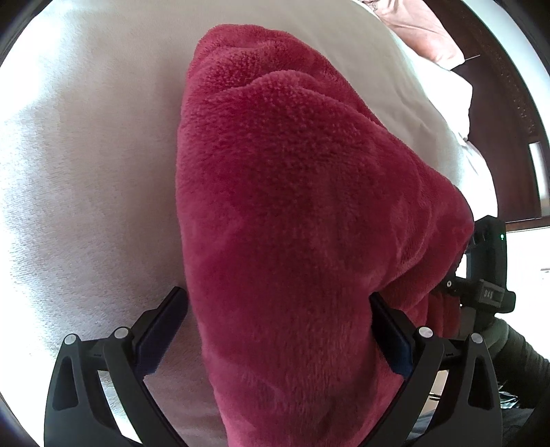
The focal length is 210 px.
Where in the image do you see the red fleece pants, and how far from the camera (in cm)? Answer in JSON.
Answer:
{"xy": [309, 224], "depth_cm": 6.3}

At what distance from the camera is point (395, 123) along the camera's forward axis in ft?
0.57

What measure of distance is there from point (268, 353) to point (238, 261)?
0.03 m

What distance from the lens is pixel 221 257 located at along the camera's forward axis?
0.06 m

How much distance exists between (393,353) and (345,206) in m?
0.07

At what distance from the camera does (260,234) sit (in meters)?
0.06

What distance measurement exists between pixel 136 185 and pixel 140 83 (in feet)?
0.22

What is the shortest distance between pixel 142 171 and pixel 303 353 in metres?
0.11

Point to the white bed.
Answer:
(86, 172)

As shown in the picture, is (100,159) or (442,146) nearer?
(100,159)

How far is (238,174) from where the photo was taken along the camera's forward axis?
0.06m

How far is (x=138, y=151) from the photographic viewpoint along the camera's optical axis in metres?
0.09

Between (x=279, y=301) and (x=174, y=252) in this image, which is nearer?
(x=279, y=301)

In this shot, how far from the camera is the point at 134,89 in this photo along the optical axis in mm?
85

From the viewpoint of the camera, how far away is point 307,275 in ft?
0.20

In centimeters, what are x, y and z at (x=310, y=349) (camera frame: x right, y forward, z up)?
(1.3, 6.1, -4.2)

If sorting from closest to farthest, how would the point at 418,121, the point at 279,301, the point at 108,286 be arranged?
the point at 279,301, the point at 108,286, the point at 418,121

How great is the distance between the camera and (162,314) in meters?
0.08

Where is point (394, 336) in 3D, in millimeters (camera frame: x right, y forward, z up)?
(53, 70, -48)
